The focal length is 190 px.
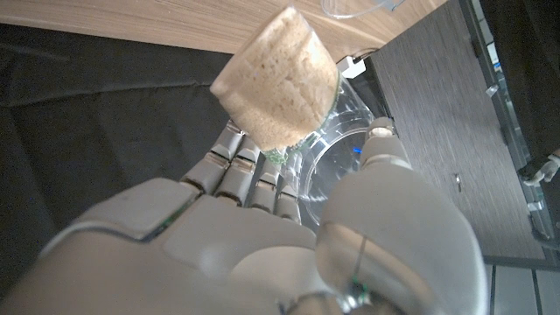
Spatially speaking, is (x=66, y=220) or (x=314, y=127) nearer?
(x=314, y=127)

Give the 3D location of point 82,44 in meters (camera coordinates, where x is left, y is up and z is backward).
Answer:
(0.357, 0.198, -0.346)

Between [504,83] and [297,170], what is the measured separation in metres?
2.101

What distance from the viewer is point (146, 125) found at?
14.94 inches

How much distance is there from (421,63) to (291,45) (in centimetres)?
206.9

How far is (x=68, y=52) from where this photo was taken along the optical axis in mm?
334

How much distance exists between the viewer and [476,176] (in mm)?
1595

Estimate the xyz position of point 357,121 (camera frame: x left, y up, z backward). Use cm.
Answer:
(-4.2, 2.3, -11.1)

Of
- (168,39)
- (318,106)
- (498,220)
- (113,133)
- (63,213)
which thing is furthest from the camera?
(498,220)

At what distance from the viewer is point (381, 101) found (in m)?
0.993

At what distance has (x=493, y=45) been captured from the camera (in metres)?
1.377

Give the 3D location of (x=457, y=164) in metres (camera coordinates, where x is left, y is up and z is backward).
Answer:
(-1.478, 0.003, -1.655)

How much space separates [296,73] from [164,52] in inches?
18.08

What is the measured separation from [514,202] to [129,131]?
237.7 centimetres

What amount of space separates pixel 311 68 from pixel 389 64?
2089 millimetres

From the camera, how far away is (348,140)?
11.1cm

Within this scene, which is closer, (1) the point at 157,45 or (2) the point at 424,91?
(1) the point at 157,45

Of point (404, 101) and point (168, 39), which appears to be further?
point (404, 101)

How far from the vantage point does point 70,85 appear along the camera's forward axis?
1.076 ft

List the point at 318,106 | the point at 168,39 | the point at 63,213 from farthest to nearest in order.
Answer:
the point at 168,39
the point at 63,213
the point at 318,106

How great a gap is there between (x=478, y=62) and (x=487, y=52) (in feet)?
0.259

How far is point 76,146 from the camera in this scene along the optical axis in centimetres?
31.9

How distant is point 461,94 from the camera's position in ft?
5.018
